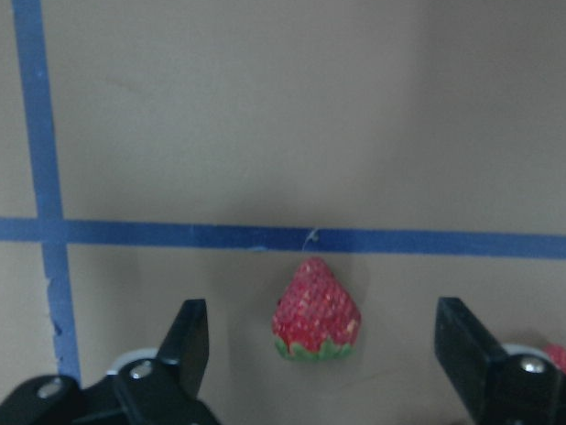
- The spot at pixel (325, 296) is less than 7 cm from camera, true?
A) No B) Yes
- A
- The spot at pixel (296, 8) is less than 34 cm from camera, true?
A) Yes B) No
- A
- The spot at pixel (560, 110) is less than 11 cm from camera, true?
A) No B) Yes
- A
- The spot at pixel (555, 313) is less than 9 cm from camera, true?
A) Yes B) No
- B
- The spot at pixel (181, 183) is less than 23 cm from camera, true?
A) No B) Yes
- B
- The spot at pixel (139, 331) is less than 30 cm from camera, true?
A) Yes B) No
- A
